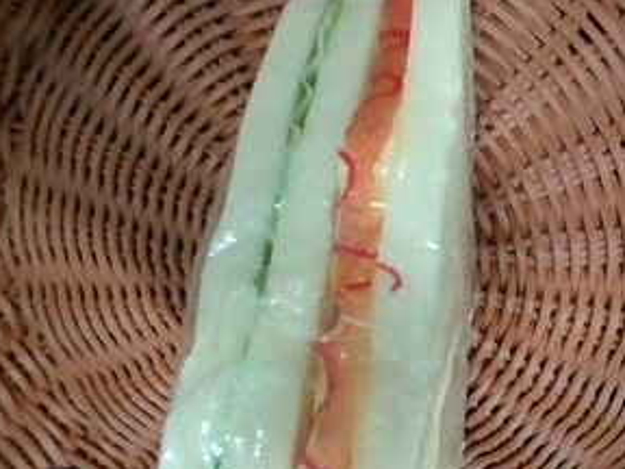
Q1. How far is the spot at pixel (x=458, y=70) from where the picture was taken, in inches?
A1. 7.4 in.

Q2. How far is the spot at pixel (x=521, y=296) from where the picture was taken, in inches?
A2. 9.5 in.

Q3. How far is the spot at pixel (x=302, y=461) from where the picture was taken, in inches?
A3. 5.9 in.

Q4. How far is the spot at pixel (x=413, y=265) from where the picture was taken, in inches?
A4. 6.5 in.

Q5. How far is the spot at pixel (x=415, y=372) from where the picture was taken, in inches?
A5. 6.2 in.

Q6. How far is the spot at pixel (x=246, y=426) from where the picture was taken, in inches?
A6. 6.1 in.

